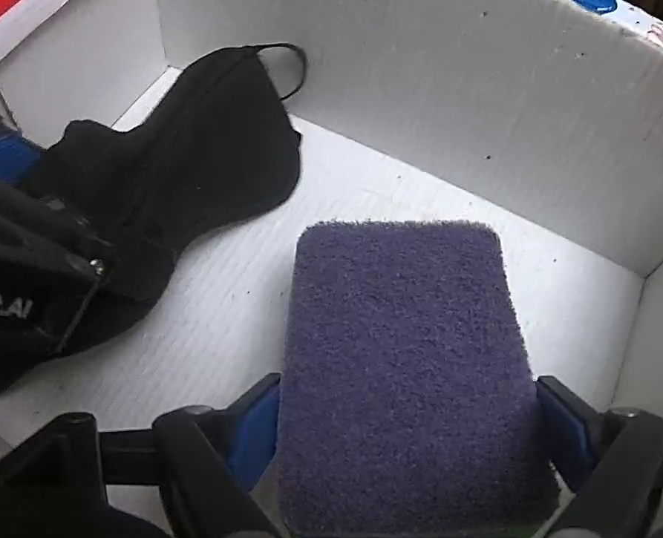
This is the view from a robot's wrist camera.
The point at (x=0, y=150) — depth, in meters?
The camera is 0.136 m from the point at (x=0, y=150).
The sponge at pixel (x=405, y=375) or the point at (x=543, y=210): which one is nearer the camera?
I'd say the sponge at pixel (x=405, y=375).
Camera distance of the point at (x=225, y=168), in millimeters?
The depth is 195 mm.
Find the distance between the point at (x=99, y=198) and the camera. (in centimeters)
The depth is 14.6 cm.
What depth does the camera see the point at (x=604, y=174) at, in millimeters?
Estimated at 197 mm.
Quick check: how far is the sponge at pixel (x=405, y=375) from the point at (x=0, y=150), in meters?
Looks like 0.129 m.
